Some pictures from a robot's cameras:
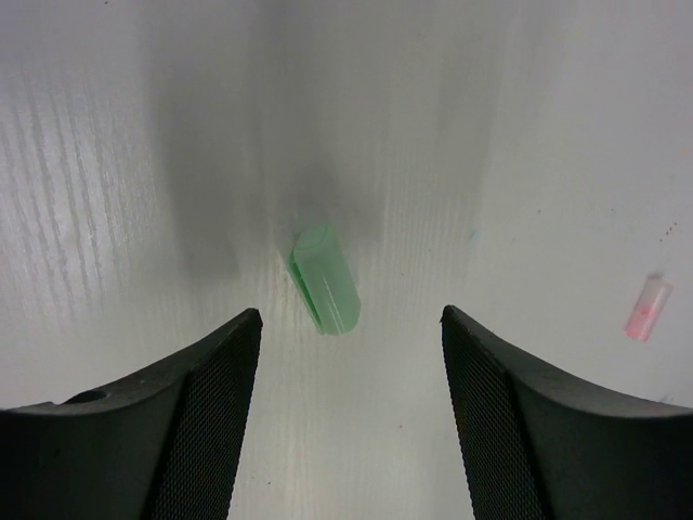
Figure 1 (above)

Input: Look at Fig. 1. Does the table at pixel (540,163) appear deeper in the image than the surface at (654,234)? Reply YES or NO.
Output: NO
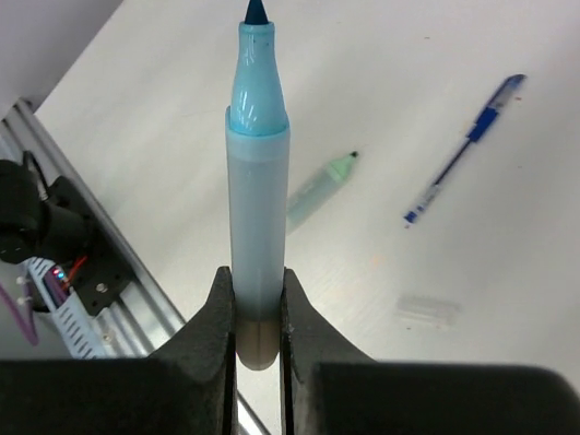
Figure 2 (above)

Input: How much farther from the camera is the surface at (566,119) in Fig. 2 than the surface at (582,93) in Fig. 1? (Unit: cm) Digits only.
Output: 15.3
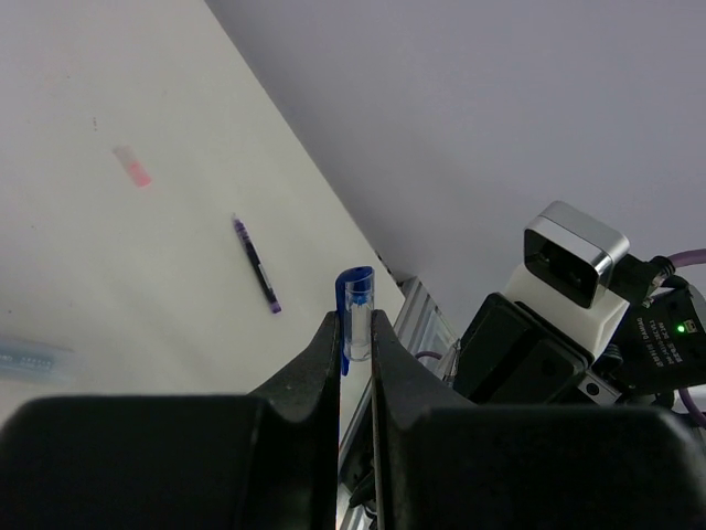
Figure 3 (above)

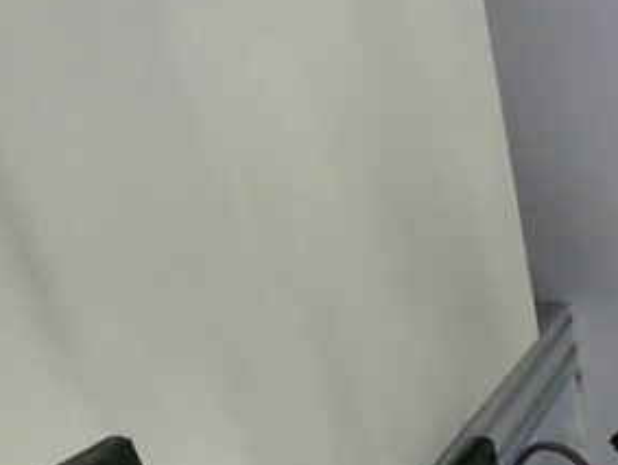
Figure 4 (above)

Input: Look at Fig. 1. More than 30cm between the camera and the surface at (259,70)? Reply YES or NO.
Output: NO
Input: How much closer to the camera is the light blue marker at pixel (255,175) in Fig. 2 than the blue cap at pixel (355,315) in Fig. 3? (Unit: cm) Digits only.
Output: 4.8
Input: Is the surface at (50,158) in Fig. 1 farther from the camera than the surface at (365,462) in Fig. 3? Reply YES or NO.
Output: NO
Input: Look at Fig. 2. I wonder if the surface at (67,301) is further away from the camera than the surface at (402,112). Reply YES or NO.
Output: YES
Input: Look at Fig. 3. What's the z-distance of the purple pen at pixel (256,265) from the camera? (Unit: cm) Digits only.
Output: 49.1
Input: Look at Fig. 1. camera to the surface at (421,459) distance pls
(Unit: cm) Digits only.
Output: 25.0
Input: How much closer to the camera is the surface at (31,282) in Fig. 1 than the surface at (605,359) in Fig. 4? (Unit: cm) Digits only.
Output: 61.2
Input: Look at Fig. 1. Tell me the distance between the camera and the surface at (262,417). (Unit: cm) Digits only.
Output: 19.5
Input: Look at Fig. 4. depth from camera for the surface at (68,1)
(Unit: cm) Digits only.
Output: 33.7
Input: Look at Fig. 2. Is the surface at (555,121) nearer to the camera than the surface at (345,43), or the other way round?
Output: surface at (555,121)
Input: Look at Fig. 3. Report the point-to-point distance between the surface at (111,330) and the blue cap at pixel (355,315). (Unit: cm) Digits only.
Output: 28.8
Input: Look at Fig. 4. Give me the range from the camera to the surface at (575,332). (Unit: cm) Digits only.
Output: 75.9
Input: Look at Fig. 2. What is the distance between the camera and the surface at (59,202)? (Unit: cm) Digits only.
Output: 52.0
